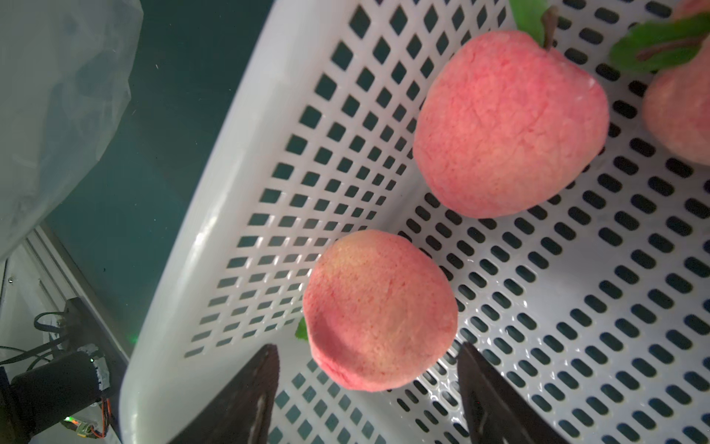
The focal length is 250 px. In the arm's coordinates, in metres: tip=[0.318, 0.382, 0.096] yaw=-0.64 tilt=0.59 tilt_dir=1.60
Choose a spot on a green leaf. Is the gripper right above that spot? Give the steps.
Green leaf: pixel (656, 45)
Spot straight below the gripper: (364, 359)
Offset right in the image ≈ 0.111 m
Offset up in the image ≈ 0.122 m
Image right, in the arm's axes = (cos(yaw), sin(yaw)) = (cos(-0.64), sin(-0.64)) = (0.802, -0.597)
Image up, in the arm's axes = (-sin(yaw), cos(yaw)) = (0.597, 0.802)
Move = offset right * image right + offset up * image up = 0.111 * (0.802, -0.597) + 0.122 * (0.597, 0.802) = (0.162, 0.032) m
Goal = tip + move = (0.318, 0.382) + (0.162, 0.032) = (0.480, 0.414) m
Length of the move = sqrt(0.162^2 + 0.032^2) = 0.165 m
Lined up (within 0.02 m)? 0.165 >= 0.02, so no
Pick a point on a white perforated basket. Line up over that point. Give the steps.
White perforated basket: pixel (578, 279)
Spot straight below the gripper: (364, 359)
Offset right in the image ≈ 0.089 m
Offset up in the image ≈ 0.020 m
Image right, in the arm's axes = (cos(yaw), sin(yaw)) = (cos(-0.64), sin(-0.64)) = (0.802, -0.597)
Image up, in the arm's axes = (-sin(yaw), cos(yaw)) = (0.597, 0.802)
Move = offset right * image right + offset up * image up = 0.089 * (0.802, -0.597) + 0.020 * (0.597, 0.802) = (0.083, -0.037) m
Goal = tip + move = (0.318, 0.382) + (0.083, -0.037) = (0.401, 0.345) m
Length of the move = sqrt(0.083^2 + (-0.037)^2) = 0.091 m
Lined up before moving (within 0.02 m)? 0.091 >= 0.02, so no
